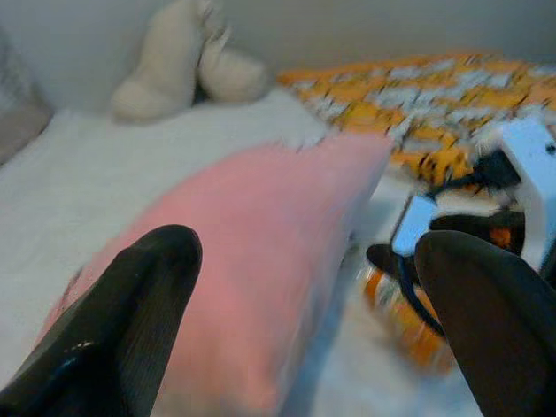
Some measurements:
Query: what's the gap in depth from the spot at (287, 370) to the cream soft toy at (179, 64)
Report lengths in inches.
Result: 30.9 inches
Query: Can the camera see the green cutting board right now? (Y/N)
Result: N
